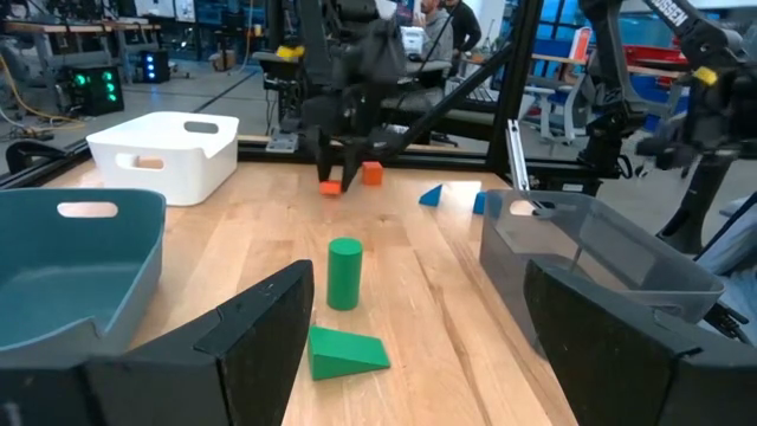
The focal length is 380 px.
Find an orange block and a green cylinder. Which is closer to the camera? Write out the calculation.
Orange block: pixel (371, 166), depth ≈ 63.3 cm
Green cylinder: pixel (345, 247), depth ≈ 32.9 cm
Depths: 32.9 < 63.3
Closer: green cylinder
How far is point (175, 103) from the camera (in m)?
3.78
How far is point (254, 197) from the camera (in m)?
0.55
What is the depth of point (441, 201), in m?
0.60
